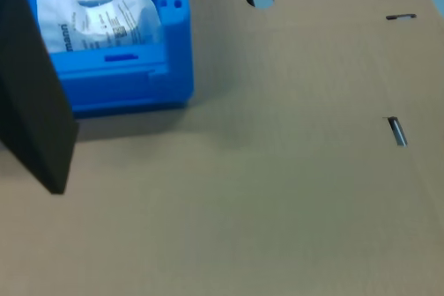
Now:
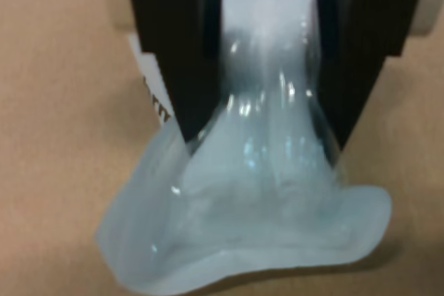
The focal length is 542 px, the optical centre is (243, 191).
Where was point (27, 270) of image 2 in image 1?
out of view
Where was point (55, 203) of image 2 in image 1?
out of view
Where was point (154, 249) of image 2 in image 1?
out of view
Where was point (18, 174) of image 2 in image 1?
out of view
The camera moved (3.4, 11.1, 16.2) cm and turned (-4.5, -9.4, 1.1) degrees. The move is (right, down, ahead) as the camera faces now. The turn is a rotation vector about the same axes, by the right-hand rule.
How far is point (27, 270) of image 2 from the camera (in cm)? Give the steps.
Match in image 1: out of view, so can't triangulate
Depth by eye: about 12.3 cm
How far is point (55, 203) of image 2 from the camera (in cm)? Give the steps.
Match in image 1: out of view, so can't triangulate
Depth by eye: about 13.0 cm
